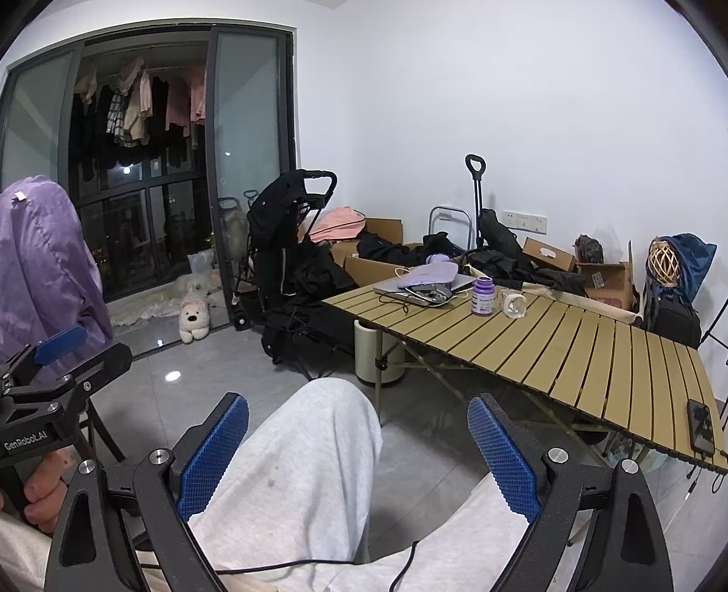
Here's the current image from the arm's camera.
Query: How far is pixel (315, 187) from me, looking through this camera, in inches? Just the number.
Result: 80.6
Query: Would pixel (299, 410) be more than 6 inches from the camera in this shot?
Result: Yes.
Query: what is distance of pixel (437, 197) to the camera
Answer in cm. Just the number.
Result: 164.1
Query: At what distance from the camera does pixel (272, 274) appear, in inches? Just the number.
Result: 51.9
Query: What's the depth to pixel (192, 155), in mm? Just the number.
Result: 2623
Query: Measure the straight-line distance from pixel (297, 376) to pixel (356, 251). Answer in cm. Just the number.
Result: 68.9
